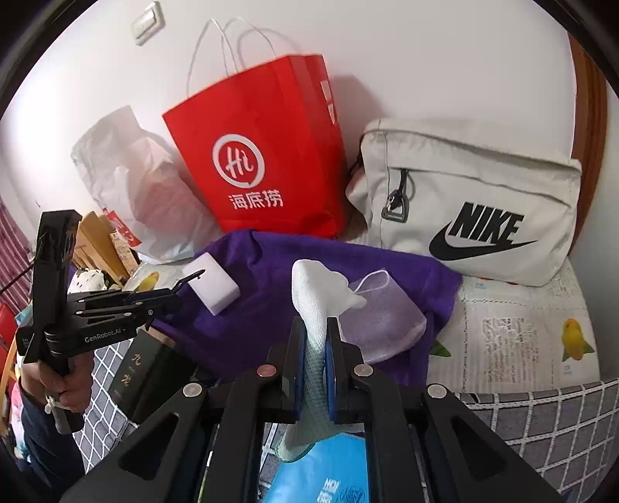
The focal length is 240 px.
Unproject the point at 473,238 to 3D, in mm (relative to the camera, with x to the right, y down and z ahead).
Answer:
(180, -28, 227)

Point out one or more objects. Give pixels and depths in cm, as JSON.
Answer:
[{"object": "white glove", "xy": [315, 298], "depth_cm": 12.1}]

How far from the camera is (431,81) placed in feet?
0.82

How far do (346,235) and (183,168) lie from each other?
1.250ft

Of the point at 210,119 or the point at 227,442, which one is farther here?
the point at 210,119

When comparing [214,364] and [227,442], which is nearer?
[227,442]

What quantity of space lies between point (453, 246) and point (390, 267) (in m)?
0.08

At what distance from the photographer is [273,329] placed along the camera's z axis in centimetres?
28.0

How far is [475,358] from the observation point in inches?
7.76

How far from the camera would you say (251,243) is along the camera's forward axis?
1.226 ft

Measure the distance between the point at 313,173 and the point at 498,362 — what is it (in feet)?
1.02

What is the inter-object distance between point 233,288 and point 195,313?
0.08 meters

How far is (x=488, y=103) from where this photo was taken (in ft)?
0.78

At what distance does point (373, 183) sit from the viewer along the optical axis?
28.9 centimetres

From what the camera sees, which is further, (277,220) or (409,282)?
(277,220)

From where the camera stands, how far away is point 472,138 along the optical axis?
0.20m

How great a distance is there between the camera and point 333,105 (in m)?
0.29

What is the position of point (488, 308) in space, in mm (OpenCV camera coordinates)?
(210, 55, 230)
